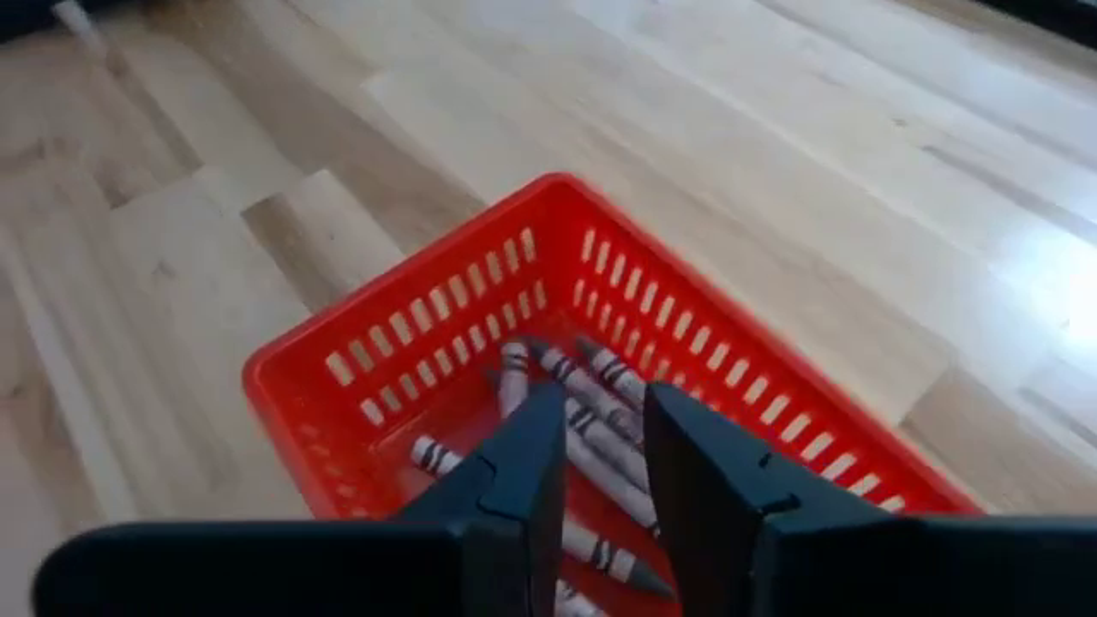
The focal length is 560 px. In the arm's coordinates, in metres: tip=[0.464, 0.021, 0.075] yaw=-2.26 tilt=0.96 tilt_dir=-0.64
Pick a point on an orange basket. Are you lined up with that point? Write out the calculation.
Orange basket: at (551, 271)
Spot straight below the gripper: (608, 506)
Offset right in the image ≈ -0.018 m
Offset up in the image ≈ 0.076 m
Image right, in the arm's axes = (cos(yaw), sin(yaw)) = (cos(-2.26), sin(-2.26)) = (-0.636, -0.772)
Image up, in the arm's axes = (-sin(yaw), cos(yaw)) = (0.772, -0.636)
Move = offset right × image right + offset up × image up = -0.018 × (-0.636, -0.772) + 0.076 × (0.772, -0.636) = (0.070, -0.034) m
Target = tip + move = (0.464, 0.021) + (0.070, -0.034) = (0.534, -0.013) m
Length of the move = √(0.070² + (-0.034)²) = 0.078 m
Lined up (within 0.02 m)? 0.078 ≥ 0.02, so no
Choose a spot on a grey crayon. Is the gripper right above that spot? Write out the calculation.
Grey crayon: at (436, 460)
Spot straight below the gripper: (608, 506)
Offset right in the image ≈ -0.054 m
Offset up in the image ≈ 0.014 m
Image right, in the arm's axes = (cos(yaw), sin(yaw)) = (cos(-2.26), sin(-2.26)) = (-0.636, -0.772)
Image up, in the arm's axes = (-sin(yaw), cos(yaw)) = (0.772, -0.636)
Move = offset right × image right + offset up × image up = -0.054 × (-0.636, -0.772) + 0.014 × (0.772, -0.636) = (0.045, 0.033) m
Target = tip + move = (0.464, 0.021) + (0.045, 0.033) = (0.509, 0.054) m
Length of the move = √(0.045² + 0.033²) = 0.056 m
Lined up (within 0.02 m)? 0.056 ≥ 0.02, so no
